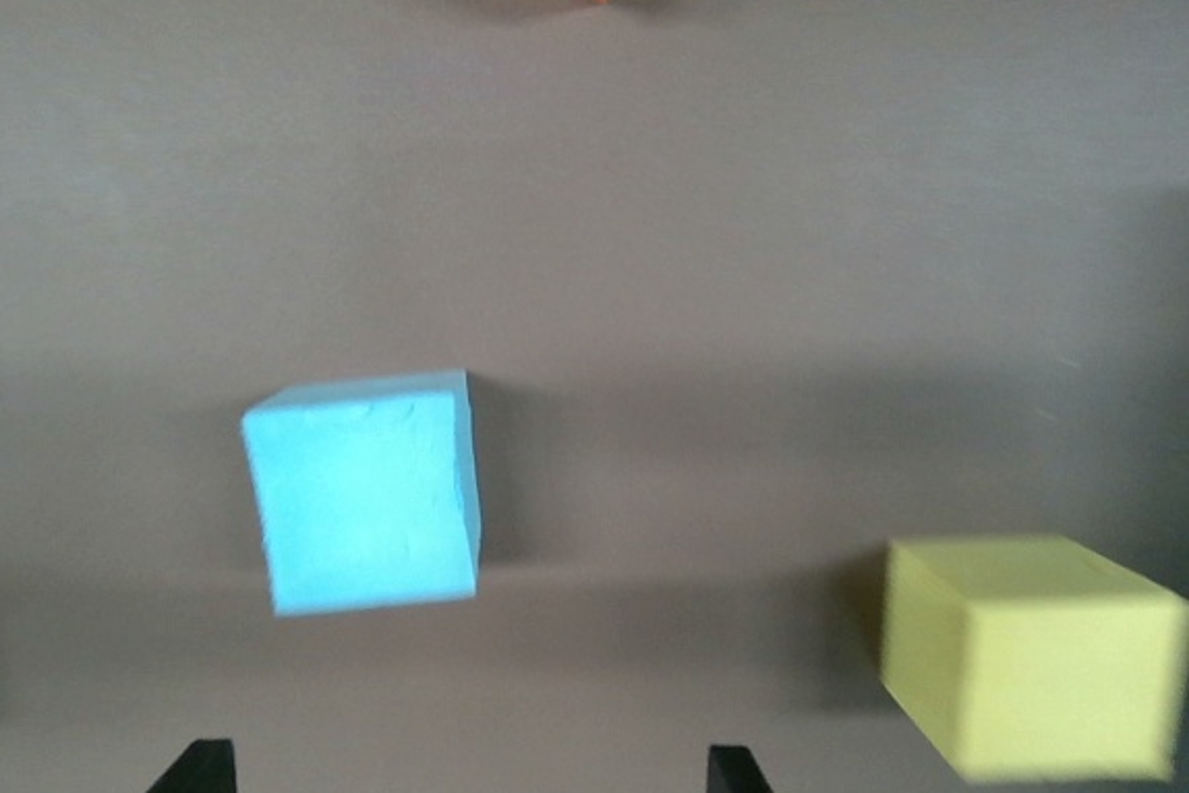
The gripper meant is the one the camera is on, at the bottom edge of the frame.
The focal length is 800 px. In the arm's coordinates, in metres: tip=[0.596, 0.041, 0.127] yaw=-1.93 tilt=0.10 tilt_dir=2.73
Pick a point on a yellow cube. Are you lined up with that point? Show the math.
Yellow cube: at (1034, 657)
Going straight down, the gripper lands at: (500, 552)
Offset right in the image: about 0.166 m
Offset up in the image: about -0.017 m
Image right, in the arm's axes = (cos(yaw), sin(yaw)) = (cos(-1.93), sin(-1.93)) = (-0.352, -0.936)
Image up, in the arm's axes = (-sin(yaw), cos(yaw)) = (0.936, -0.352)
Move = offset right * image right + offset up * image up = 0.166 * (-0.352, -0.936) + (-0.017) * (0.936, -0.352) = (-0.074, -0.149) m
Goal = tip + move = (0.596, 0.041) + (-0.074, -0.149) = (0.522, -0.108) m
Distance to move = sqrt((-0.074)^2 + (-0.149)^2) = 0.166 m
Lined up (within 0.02 m)? 0.166 >= 0.02, so no
